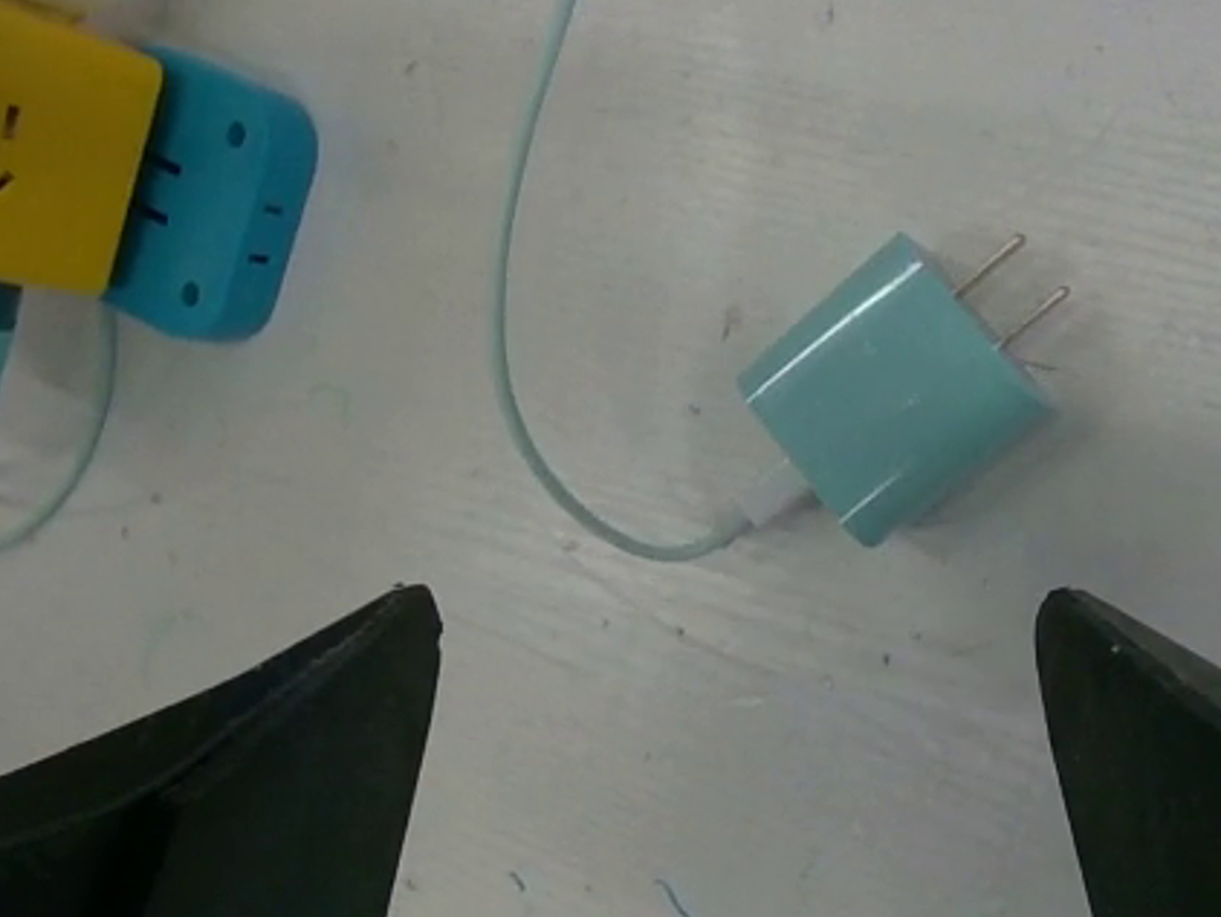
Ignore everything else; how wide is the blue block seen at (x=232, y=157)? 1.6 inches
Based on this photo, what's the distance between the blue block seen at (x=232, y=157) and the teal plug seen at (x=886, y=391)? 6.6 inches
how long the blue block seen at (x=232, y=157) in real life 2.4 inches
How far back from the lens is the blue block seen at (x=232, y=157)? 10.4 inches
